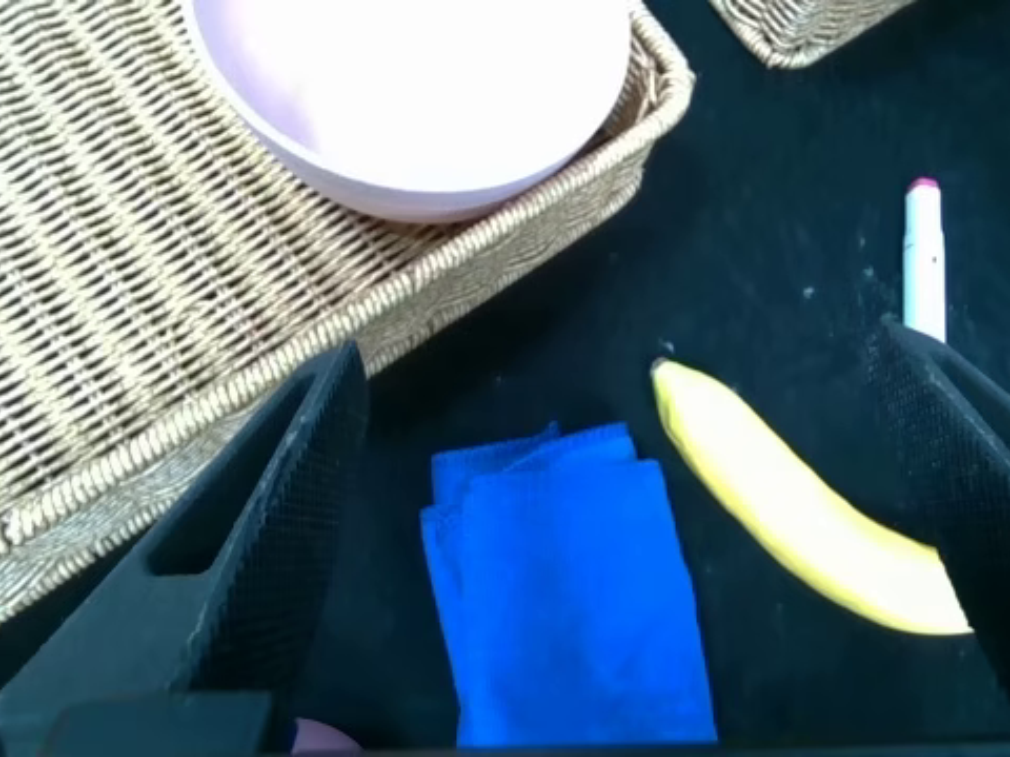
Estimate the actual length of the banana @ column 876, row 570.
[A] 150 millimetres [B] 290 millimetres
A
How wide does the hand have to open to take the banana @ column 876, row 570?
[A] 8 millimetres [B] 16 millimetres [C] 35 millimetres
C
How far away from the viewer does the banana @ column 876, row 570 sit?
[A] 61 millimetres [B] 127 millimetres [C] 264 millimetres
C
